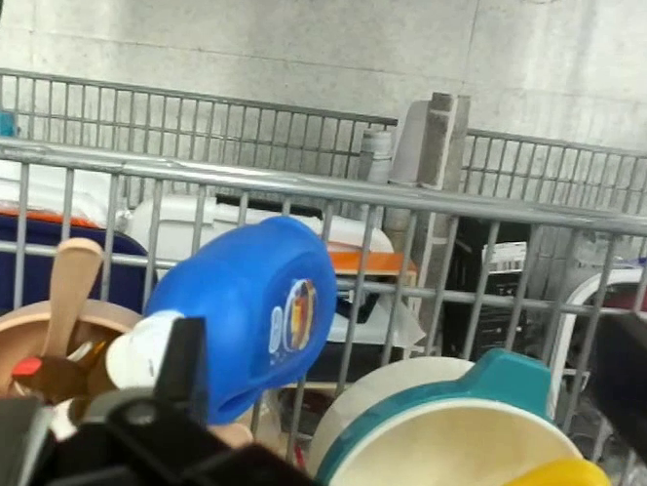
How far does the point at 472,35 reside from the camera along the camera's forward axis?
1.046 meters

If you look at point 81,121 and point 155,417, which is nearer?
point 155,417

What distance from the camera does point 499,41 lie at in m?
1.053

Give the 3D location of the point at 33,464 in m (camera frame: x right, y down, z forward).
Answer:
(-0.041, 0.031, 0.098)

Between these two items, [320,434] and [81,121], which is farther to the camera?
[81,121]

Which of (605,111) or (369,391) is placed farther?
(605,111)

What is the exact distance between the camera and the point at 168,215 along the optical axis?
0.744 metres

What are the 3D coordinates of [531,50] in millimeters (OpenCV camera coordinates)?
(297, -276, 1061)

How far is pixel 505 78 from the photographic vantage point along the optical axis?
3.498 ft

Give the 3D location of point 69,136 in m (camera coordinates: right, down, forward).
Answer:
(-0.351, -0.148, 0.973)

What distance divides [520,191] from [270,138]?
0.347 m

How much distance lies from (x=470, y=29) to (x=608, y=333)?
952 mm

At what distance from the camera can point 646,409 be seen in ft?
0.468

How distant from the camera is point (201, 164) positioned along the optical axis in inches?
12.97

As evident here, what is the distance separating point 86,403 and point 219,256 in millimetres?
75

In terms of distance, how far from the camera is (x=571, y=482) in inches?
11.93

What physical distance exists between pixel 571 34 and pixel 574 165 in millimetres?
204

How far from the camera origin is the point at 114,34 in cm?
98.8

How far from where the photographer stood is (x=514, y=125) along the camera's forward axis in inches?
42.72

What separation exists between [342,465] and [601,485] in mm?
107

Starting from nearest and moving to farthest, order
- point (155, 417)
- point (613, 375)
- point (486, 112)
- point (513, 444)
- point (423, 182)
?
point (155, 417) → point (613, 375) → point (513, 444) → point (423, 182) → point (486, 112)

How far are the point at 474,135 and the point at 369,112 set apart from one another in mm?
171

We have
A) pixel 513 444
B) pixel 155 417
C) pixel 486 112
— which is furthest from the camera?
pixel 486 112
